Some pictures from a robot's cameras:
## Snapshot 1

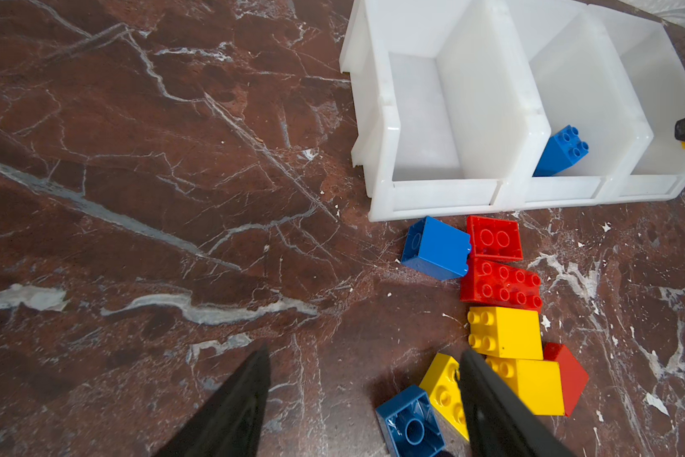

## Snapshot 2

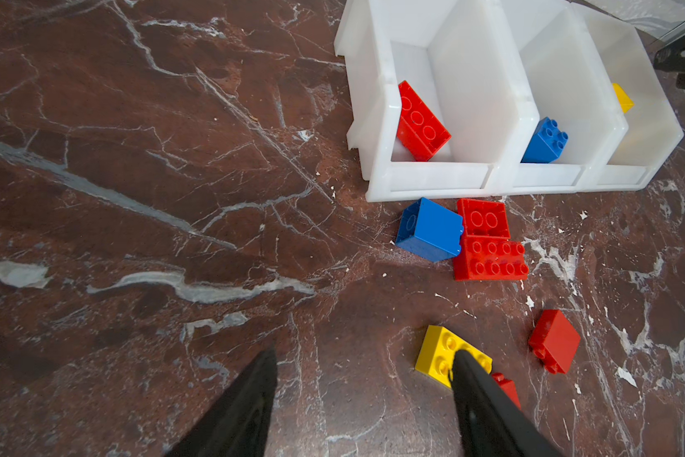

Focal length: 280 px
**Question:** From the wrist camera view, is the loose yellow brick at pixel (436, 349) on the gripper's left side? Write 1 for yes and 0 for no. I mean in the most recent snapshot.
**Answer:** 0

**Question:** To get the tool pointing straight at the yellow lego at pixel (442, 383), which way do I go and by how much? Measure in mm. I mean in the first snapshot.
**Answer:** 55 to the right / 100 down

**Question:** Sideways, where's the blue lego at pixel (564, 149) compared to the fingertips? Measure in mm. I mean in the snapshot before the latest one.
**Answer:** 191 to the right

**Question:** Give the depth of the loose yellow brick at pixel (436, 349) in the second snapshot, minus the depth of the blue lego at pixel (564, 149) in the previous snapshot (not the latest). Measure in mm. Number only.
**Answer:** -65

